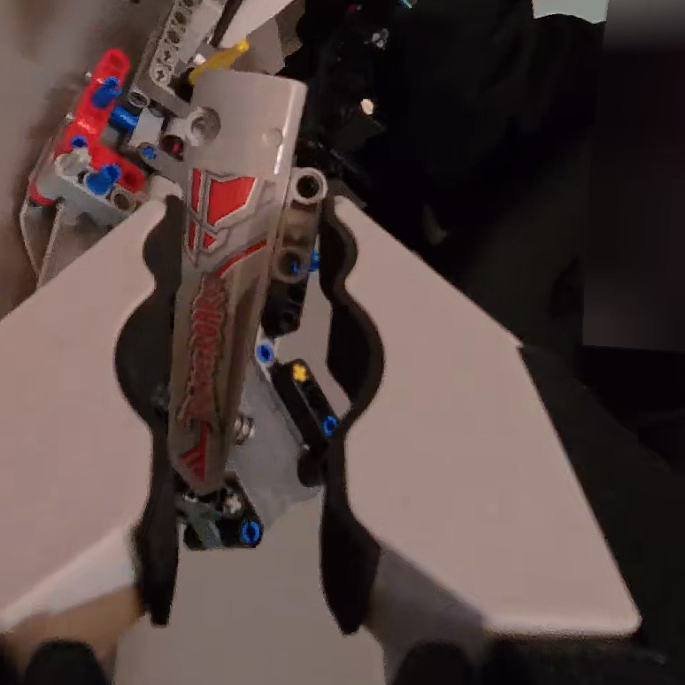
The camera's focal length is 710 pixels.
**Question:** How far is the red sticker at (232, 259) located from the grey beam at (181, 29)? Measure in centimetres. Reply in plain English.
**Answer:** The Euclidean distance from the red sticker at (232, 259) to the grey beam at (181, 29) measures 11 centimetres.

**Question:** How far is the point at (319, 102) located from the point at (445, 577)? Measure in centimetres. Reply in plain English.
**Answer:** The Euclidean distance from the point at (319, 102) to the point at (445, 577) measures 17 centimetres.

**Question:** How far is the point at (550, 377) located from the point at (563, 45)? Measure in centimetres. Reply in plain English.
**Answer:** The Euclidean distance from the point at (550, 377) to the point at (563, 45) measures 37 centimetres.

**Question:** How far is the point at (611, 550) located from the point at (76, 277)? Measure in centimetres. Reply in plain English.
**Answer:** The Euclidean distance from the point at (611, 550) to the point at (76, 277) measures 8 centimetres.

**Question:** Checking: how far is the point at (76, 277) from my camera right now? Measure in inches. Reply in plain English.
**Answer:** The point at (76, 277) has a depth from the camera of 4 inches.

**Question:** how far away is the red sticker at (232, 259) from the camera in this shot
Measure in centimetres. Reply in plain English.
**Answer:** Seen from the camera, the red sticker at (232, 259) lies at a depth of 14 centimetres.

